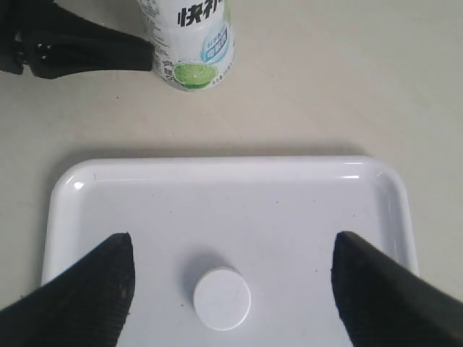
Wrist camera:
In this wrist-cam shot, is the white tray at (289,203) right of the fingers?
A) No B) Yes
B
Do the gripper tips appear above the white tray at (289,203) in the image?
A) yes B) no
B
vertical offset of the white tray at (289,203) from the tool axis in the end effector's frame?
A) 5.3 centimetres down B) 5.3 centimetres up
A
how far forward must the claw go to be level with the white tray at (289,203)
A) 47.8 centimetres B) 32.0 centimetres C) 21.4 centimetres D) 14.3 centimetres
D
